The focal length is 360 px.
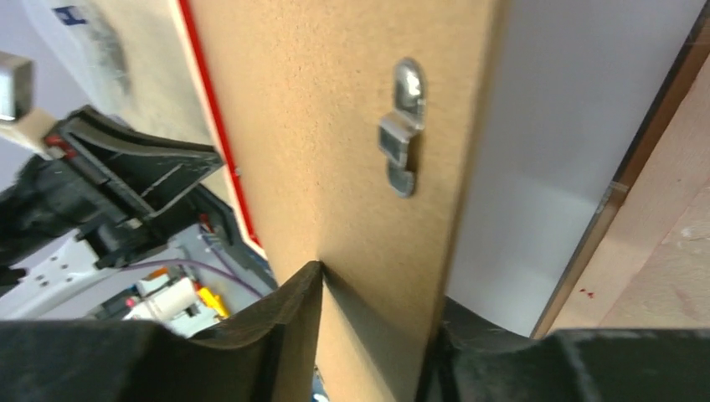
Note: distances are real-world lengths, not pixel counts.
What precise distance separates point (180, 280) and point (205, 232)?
1.627 feet

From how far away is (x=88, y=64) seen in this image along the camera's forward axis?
0.456 m

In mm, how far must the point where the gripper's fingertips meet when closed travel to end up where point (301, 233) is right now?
34

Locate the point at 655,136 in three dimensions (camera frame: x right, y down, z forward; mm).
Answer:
(102, -24, 125)

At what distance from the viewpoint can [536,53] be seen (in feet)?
0.450

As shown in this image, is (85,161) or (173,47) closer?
(85,161)

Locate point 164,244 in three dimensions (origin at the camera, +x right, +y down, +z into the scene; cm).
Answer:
(-28.7, 5.6, 52.5)

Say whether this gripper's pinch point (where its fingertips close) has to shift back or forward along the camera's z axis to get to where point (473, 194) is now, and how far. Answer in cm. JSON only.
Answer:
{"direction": "forward", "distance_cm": 4.4}

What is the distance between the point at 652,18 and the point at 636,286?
10.6 centimetres

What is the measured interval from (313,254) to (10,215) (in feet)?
0.990

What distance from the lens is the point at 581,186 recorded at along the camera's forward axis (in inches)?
5.92

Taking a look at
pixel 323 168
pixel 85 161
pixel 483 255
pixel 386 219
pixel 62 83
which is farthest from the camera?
pixel 62 83

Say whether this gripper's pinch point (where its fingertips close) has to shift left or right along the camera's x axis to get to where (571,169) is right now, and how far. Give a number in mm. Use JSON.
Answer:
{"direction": "right", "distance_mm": 89}

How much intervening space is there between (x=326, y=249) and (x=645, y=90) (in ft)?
0.404

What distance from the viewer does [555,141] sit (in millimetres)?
149

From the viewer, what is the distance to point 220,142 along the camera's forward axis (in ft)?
1.120

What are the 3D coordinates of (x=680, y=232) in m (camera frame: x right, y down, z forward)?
(0.119, 0.010, 0.134)

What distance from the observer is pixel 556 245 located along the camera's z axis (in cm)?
17.2

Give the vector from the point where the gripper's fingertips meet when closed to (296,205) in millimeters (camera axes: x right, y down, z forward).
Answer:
(-26, -26, 11)

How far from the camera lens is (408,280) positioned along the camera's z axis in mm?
87

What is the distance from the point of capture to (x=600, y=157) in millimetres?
140

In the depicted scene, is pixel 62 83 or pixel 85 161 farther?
pixel 62 83

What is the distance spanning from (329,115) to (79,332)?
0.075 meters

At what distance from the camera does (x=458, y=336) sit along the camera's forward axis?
0.074 metres

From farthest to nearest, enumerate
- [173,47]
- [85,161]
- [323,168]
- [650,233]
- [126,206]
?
1. [173,47]
2. [126,206]
3. [85,161]
4. [650,233]
5. [323,168]

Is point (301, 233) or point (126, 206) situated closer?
point (301, 233)
